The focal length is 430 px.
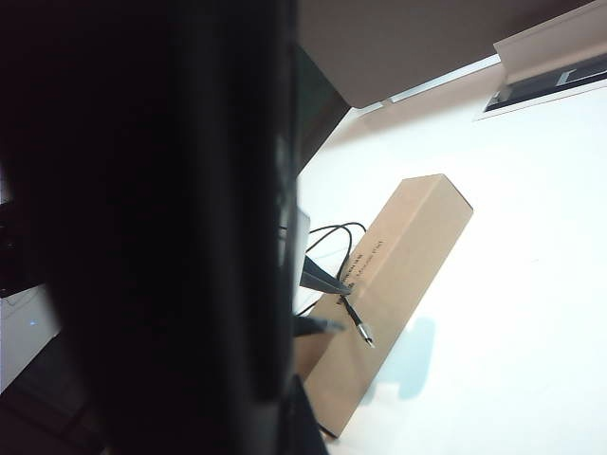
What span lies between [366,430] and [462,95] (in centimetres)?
58.9

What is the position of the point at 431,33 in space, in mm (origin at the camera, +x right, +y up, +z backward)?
(212, 335, -754)

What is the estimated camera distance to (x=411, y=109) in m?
0.883

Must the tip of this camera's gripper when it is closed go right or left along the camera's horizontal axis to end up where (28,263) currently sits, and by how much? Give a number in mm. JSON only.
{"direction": "left", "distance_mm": 193}

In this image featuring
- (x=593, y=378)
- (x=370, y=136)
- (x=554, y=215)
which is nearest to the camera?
(x=593, y=378)

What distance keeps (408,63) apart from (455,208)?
1.495ft

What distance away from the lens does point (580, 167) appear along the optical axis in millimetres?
443

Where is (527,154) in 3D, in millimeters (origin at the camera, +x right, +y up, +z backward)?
(261, 85, -517)

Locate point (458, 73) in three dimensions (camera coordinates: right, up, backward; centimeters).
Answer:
(28.8, 29.4, -83.5)

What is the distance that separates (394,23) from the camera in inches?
30.69

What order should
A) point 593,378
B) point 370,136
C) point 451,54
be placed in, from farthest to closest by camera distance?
point 370,136 > point 451,54 > point 593,378

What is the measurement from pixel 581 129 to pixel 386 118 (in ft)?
1.629

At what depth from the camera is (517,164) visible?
0.518m

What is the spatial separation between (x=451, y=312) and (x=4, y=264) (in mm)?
382

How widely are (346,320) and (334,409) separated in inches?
3.31

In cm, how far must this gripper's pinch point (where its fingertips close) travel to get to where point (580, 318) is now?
32.3

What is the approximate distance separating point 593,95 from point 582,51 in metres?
0.121

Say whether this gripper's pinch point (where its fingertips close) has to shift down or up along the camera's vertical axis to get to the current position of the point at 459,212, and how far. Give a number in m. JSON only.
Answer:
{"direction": "up", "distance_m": 0.053}

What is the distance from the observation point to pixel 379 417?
0.400 meters

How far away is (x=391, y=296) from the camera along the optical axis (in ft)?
1.477

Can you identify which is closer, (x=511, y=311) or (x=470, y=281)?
(x=511, y=311)

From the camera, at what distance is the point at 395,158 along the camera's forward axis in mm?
770

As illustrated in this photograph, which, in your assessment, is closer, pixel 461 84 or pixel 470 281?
pixel 470 281

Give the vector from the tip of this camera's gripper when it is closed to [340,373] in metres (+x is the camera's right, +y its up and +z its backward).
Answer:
(0.039, -0.107, -0.325)

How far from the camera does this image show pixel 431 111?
0.806 m

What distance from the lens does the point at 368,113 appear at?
105.5 cm

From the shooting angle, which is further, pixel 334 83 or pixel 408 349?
pixel 334 83
